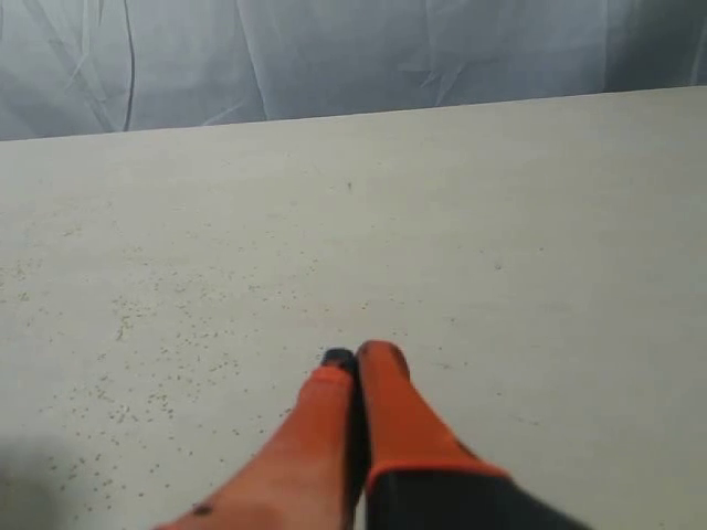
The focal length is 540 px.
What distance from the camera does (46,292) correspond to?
0.45m

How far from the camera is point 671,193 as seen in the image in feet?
1.47

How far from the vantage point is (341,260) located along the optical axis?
0.43m

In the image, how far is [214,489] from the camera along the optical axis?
0.941 ft

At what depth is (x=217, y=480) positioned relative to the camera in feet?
0.95

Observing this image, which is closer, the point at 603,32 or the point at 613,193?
the point at 613,193

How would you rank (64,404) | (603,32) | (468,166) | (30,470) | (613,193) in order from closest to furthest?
(30,470) < (64,404) < (613,193) < (468,166) < (603,32)

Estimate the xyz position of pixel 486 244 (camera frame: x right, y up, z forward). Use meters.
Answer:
(0.105, -0.002, 0.424)

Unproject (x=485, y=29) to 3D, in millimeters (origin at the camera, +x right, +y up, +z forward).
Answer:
(171, 274, 704)

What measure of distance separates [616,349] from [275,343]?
0.698ft

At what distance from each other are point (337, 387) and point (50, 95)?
0.91m

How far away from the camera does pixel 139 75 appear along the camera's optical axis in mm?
804

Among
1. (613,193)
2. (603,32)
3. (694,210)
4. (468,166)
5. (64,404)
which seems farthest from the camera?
(603,32)

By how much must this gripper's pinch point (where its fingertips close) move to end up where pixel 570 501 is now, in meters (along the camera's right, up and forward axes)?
(0.101, -0.089, 0.139)

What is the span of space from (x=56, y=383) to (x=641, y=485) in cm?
34.8

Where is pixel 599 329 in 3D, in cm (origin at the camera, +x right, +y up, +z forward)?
(15.4, -5.4, 34.1)

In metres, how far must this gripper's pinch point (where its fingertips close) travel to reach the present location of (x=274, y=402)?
0.22

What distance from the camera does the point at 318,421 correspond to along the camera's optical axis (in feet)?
0.28

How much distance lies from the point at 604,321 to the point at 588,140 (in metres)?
0.25

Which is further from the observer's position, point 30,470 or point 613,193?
point 613,193

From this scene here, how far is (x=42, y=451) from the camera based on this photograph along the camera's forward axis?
319 mm

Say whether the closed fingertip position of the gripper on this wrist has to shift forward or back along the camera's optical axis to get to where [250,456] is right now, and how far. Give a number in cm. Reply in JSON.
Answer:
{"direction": "forward", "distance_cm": 17.9}

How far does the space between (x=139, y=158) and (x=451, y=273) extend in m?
0.41

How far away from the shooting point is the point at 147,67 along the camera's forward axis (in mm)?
795

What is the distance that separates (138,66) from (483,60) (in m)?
0.49

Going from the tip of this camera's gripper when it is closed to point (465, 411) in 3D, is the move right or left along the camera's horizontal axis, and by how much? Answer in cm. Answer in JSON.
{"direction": "right", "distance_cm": 6.2}
